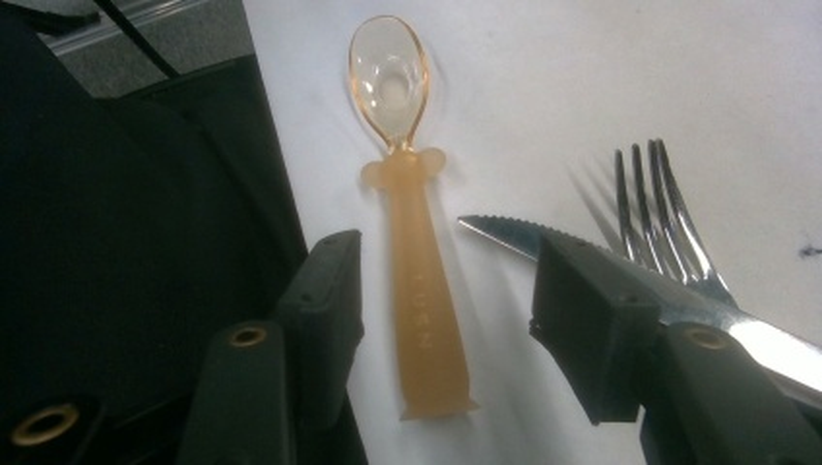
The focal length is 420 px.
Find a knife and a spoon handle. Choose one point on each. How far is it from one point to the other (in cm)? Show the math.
Knife: pixel (786, 353), depth ≈ 9.9 cm
Spoon handle: pixel (429, 343), depth ≈ 11.6 cm
Difference in the image plane ≈ 8.3 cm
Depth difference = 11.6 - 9.9 = 1.7 cm
Total distance = √(difference in the image plane² + depth difference²) = √(8.3² + 1.7²) = 8.5 cm
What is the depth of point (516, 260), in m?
0.130
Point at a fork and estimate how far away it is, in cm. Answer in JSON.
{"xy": [669, 252], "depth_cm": 12.6}
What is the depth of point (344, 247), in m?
0.091
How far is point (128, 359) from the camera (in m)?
0.134
